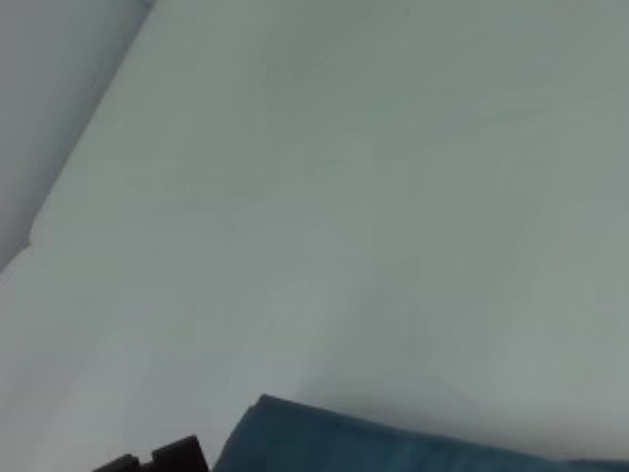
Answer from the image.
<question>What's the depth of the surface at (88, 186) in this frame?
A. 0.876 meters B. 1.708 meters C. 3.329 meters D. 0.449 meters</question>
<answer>A</answer>
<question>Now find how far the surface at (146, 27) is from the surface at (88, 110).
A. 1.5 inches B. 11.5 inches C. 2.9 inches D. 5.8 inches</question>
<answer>C</answer>
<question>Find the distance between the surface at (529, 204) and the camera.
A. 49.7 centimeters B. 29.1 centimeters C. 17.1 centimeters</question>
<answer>A</answer>
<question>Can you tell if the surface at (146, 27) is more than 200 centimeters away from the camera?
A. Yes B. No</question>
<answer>B</answer>
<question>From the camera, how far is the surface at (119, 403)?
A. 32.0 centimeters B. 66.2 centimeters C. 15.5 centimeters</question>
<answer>B</answer>
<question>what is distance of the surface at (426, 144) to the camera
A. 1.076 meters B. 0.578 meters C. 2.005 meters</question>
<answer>B</answer>
